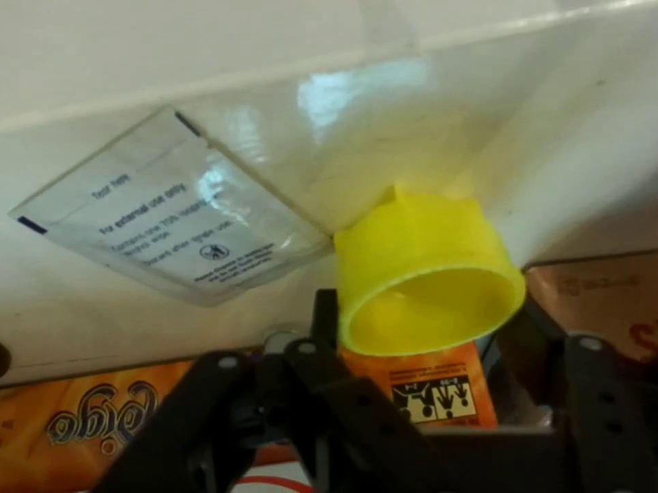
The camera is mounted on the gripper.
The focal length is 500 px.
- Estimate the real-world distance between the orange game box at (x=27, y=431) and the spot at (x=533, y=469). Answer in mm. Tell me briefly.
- About 229 millimeters.
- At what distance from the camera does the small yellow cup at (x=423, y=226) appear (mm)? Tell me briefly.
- Maybe 138 millimeters.
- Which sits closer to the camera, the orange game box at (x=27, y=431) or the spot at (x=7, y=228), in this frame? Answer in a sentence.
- The spot at (x=7, y=228) sits closer.
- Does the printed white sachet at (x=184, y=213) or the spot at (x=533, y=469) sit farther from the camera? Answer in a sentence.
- That would be the printed white sachet at (x=184, y=213).
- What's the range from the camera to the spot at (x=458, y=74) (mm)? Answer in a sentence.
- I'd estimate 114 millimeters.
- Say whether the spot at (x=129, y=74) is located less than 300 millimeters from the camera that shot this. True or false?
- true
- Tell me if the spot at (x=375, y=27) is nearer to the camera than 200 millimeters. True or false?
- true
